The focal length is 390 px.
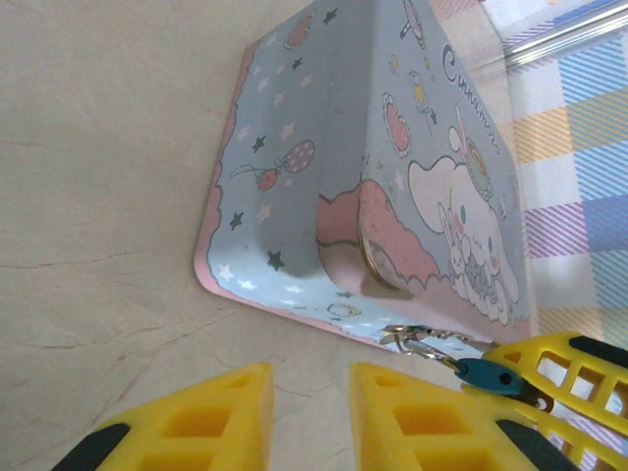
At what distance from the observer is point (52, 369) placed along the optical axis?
105mm

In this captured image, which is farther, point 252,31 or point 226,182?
point 252,31

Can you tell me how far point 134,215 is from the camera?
0.423 feet

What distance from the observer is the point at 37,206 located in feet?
0.353

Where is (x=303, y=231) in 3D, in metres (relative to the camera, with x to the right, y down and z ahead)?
(-0.001, -0.002, 0.104)

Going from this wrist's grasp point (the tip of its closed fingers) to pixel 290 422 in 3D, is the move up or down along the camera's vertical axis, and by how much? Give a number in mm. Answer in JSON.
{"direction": "down", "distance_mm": 47}

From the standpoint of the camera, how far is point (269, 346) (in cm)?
16.7

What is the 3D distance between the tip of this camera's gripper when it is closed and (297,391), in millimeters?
90

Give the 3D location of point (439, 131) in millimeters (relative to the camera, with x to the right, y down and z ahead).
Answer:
(50, -40, 146)

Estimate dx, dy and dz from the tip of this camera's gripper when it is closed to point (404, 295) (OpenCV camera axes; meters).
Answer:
(0.026, -0.019, 0.013)

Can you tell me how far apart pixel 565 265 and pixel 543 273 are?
0.037 m

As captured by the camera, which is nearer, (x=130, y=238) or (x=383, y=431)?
(x=383, y=431)

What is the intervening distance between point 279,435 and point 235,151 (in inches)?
4.70

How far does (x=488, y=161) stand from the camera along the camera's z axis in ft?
0.640

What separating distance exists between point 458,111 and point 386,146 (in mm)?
80

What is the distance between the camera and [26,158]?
10.7 cm

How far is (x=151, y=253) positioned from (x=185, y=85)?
0.069m

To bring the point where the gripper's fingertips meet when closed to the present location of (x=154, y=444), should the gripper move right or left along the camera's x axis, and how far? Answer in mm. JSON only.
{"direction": "left", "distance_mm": 24}

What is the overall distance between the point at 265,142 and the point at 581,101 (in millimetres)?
751

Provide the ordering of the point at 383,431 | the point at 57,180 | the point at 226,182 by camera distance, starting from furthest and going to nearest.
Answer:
the point at 226,182
the point at 57,180
the point at 383,431

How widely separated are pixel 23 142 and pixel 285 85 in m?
0.084

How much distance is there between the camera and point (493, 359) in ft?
0.514

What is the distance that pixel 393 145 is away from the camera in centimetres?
11.5

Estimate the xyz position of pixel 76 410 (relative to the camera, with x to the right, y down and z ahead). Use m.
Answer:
(-0.066, 0.049, 0.108)

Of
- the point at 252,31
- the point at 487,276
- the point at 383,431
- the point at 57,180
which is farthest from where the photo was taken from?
the point at 252,31

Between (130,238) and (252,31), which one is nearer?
(130,238)

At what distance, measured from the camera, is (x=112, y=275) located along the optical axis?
12.1 cm
